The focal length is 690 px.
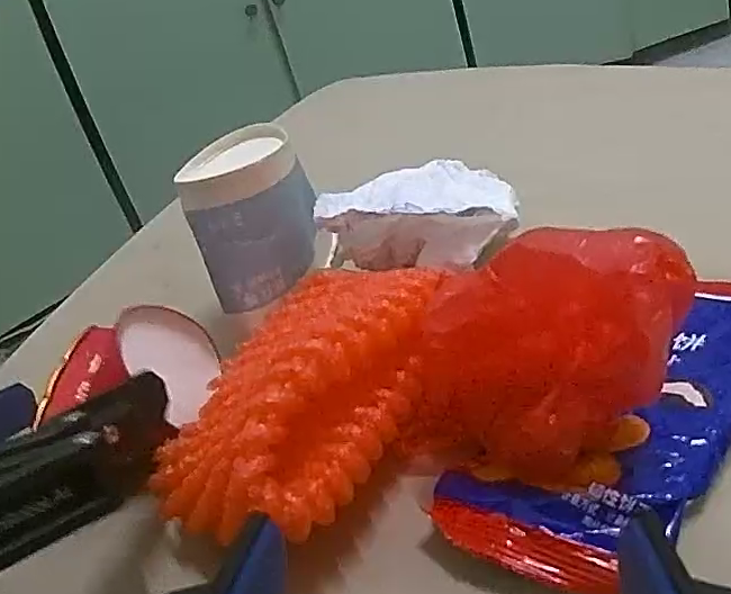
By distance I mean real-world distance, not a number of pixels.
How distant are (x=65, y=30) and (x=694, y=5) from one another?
65.14 inches

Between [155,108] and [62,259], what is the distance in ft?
1.284

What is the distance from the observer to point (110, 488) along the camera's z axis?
0.156m

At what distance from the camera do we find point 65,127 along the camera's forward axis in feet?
4.345

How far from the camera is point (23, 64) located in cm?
122.7

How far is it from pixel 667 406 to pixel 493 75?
35.5 centimetres

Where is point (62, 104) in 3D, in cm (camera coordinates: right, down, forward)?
(-63.7, -40.6, 130.0)

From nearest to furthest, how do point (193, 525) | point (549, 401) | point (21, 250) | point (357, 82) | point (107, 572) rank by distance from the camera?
point (549, 401) → point (193, 525) → point (107, 572) → point (357, 82) → point (21, 250)

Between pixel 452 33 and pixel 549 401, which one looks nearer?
pixel 549 401

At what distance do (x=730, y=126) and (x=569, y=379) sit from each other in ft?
0.860

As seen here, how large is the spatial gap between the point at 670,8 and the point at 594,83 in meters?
1.611

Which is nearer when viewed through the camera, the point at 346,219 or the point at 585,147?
the point at 346,219

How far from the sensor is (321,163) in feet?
1.426

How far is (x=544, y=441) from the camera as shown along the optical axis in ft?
0.530

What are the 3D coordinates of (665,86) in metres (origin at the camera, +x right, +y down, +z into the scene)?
(0.186, -0.138, 0.394)

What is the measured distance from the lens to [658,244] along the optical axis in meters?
0.143

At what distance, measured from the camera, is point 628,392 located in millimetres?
149

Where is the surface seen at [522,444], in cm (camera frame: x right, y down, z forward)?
(3.9, 3.7, 16.6)

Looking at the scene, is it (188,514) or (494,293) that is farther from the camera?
(188,514)

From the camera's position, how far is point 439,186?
0.936 ft

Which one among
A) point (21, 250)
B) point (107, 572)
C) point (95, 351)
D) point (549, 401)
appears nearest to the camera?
point (549, 401)

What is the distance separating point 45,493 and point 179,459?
5.8cm

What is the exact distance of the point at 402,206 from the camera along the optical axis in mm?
267
